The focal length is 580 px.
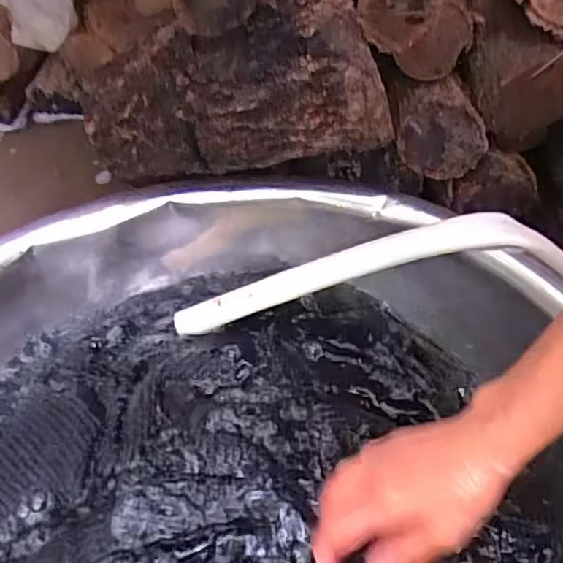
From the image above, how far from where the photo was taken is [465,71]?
0.54 m

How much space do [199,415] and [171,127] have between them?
10.14 inches

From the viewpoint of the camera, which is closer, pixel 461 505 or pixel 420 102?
pixel 461 505

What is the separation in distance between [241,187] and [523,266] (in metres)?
0.28

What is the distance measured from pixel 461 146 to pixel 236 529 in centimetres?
39.1

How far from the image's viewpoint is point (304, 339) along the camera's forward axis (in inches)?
22.75

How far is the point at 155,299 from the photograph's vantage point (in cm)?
61.7

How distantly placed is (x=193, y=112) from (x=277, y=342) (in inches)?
9.08

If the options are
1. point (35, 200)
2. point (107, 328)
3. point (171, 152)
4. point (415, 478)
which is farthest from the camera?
point (35, 200)

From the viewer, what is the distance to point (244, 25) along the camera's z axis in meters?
0.47

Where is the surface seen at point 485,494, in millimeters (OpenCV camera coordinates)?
(132, 137, 383)

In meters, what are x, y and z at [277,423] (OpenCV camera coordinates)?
(-0.004, 0.125, 0.524)

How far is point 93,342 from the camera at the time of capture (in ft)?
1.91

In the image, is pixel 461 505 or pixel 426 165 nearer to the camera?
pixel 461 505

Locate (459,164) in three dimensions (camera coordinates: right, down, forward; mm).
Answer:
(175, -115, 560)

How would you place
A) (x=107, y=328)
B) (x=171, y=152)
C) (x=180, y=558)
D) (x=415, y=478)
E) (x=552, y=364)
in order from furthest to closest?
(x=107, y=328) → (x=171, y=152) → (x=180, y=558) → (x=415, y=478) → (x=552, y=364)

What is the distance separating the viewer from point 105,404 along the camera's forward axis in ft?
1.74

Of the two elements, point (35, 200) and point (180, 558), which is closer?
point (180, 558)

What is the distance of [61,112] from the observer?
91.5 centimetres

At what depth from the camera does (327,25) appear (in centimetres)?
47.1

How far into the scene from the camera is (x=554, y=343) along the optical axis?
36.5 centimetres

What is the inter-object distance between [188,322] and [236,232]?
0.11 meters

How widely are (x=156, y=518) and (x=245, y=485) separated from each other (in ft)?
0.24
